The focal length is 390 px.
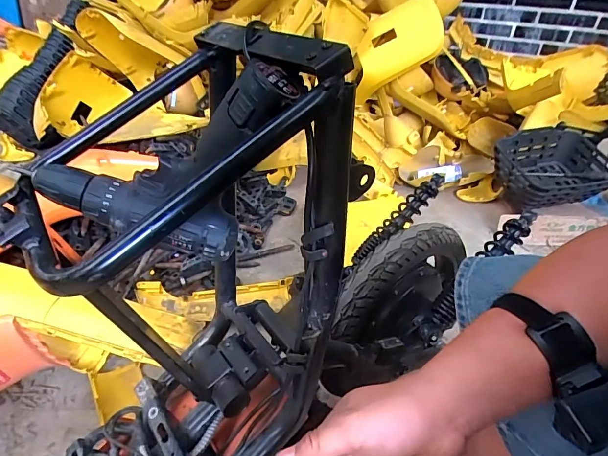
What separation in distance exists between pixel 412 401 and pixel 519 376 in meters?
0.087

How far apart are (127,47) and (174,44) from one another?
6.70 inches

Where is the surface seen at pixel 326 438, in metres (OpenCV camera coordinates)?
(0.016, 0.149, 0.274)

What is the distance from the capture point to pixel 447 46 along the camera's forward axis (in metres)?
1.934

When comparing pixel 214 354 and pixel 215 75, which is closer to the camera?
pixel 215 75

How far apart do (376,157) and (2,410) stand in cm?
133.5

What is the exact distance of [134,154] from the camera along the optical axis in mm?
1173

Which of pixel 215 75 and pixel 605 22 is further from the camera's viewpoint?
pixel 605 22

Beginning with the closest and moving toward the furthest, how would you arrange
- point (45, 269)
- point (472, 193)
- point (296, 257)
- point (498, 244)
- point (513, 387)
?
1. point (45, 269)
2. point (513, 387)
3. point (498, 244)
4. point (296, 257)
5. point (472, 193)

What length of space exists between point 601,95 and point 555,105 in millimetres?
195

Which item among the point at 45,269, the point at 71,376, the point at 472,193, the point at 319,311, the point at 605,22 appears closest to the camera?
the point at 45,269

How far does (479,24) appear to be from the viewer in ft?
6.670

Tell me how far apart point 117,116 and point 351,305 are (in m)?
0.421

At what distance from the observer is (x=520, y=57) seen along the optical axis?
1.934 metres

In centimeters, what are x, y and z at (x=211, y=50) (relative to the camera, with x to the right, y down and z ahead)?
(-9.5, -18.3, 39.8)

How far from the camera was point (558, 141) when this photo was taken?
4.529 feet

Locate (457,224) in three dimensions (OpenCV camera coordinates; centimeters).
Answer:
(53.7, -1.3, 134.6)

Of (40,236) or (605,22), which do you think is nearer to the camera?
(40,236)

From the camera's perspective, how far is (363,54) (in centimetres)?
174.5

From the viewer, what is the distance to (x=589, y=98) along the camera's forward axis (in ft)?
5.314

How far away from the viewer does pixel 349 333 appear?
627 mm

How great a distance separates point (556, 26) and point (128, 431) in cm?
237.7

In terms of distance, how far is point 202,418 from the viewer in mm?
527
